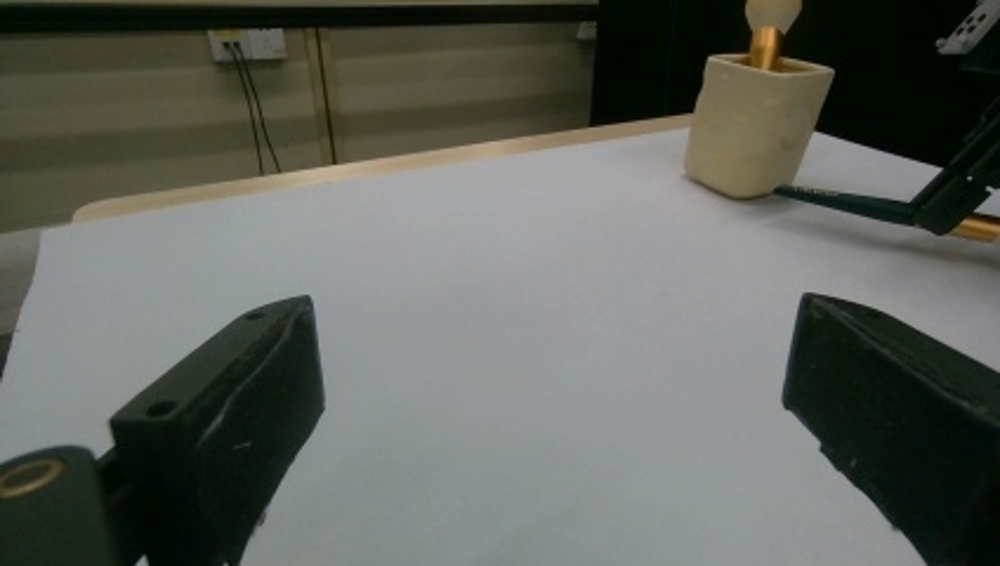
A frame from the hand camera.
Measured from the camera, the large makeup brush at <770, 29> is 44.3cm away.
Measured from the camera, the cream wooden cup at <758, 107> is 41.0cm away.
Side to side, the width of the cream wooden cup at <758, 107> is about 9.6cm.
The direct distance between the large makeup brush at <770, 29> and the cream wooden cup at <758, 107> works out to 9.1cm.
